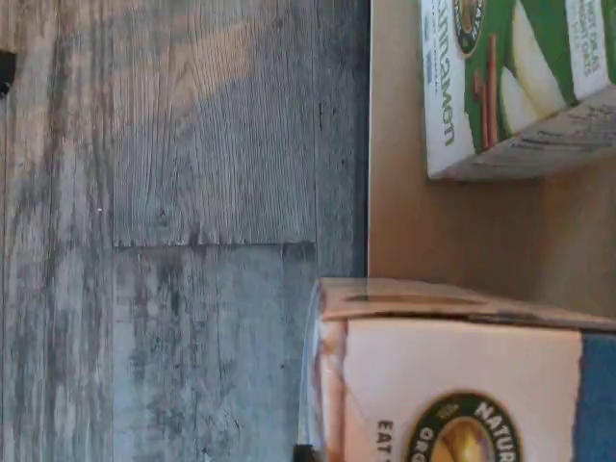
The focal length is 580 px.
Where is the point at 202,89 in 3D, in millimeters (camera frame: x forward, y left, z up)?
(388, 76, 102)

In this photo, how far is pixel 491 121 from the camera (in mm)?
215

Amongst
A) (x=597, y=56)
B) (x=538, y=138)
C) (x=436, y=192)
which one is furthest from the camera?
(x=436, y=192)

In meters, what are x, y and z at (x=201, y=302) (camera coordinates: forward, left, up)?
(0.382, 0.075, -0.040)

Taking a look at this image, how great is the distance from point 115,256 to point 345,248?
15.1 cm

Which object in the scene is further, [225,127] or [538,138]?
[225,127]

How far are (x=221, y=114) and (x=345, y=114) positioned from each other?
8.2 cm

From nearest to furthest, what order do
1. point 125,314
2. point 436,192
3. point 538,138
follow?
point 538,138 → point 436,192 → point 125,314

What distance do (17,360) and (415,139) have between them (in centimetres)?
28.5

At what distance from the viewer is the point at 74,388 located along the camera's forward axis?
37.6cm

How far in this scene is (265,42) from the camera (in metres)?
0.391

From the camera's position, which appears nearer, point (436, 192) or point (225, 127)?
point (436, 192)

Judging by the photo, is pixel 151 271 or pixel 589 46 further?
pixel 151 271

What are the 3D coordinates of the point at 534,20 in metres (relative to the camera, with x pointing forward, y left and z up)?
(0.176, -0.066, 0.067)

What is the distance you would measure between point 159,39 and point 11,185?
5.35 inches

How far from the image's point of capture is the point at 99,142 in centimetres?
38.4

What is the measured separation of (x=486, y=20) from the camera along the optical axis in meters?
0.212

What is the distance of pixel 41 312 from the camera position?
378 mm

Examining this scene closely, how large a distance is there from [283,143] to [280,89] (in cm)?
3.6

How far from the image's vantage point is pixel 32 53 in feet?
1.266

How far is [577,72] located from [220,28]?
0.944ft

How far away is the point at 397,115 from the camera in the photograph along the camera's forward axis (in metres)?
0.311

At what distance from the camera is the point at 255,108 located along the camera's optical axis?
0.389 m
